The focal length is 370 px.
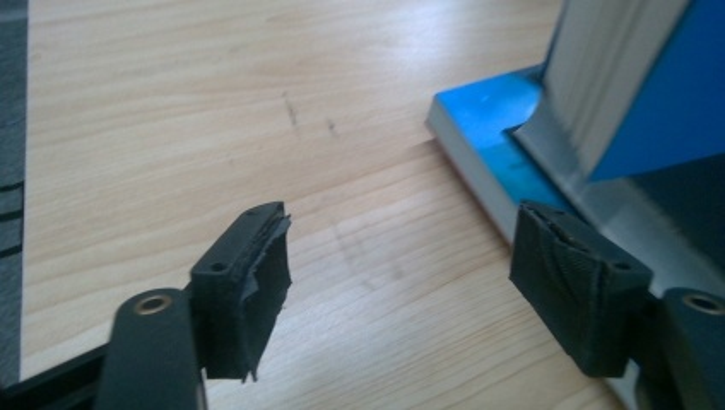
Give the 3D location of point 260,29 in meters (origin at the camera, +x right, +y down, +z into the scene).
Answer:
(-0.076, -0.131, 0.275)

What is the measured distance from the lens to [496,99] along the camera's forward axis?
200 millimetres

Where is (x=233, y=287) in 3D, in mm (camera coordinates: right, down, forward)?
(-24, 15, 69)

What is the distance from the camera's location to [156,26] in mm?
271

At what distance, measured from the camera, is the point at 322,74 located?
0.26 metres

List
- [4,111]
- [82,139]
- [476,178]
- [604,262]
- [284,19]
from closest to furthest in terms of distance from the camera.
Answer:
[604,262], [476,178], [82,139], [284,19], [4,111]

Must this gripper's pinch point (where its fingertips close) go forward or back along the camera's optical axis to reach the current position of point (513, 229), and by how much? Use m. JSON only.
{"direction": "forward", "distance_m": 0.062}

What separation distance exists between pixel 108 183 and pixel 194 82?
0.09 metres

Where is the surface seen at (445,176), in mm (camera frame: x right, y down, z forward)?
(48, -17, 218)

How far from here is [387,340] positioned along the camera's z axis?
0.17 m

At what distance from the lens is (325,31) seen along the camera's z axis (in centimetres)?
27.8

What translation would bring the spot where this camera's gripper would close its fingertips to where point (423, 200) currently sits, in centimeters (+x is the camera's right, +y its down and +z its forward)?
(2.4, -1.0, 9.5)

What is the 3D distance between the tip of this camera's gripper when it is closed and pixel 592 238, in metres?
0.05

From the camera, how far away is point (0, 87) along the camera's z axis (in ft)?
3.31

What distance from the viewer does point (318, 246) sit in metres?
0.19

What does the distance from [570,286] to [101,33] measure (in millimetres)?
328

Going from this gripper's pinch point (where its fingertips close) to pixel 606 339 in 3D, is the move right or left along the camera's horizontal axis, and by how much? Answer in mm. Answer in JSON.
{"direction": "right", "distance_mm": 37}

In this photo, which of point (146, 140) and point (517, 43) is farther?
point (517, 43)

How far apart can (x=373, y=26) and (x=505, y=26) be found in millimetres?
106

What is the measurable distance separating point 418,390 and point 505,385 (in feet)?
0.13

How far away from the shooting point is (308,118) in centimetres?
23.4

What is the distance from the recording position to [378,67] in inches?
10.30

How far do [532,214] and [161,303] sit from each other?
85 mm

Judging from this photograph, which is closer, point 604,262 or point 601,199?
point 604,262

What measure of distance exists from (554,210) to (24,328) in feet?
0.72

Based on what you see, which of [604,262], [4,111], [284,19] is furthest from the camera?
[4,111]

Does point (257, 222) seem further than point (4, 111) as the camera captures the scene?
No
